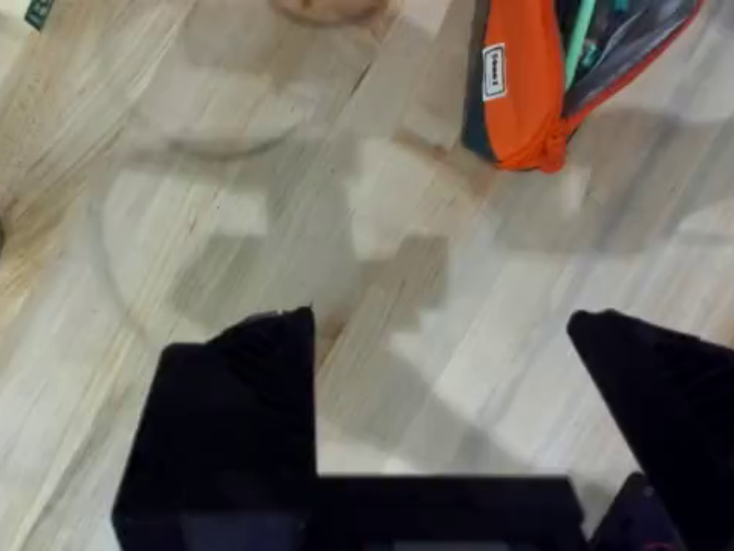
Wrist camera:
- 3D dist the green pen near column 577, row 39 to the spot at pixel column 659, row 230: 178 millimeters.
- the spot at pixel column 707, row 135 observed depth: 498 millimeters.
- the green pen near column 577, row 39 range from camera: 432 millimeters.
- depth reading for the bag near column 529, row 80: 395 millimeters.
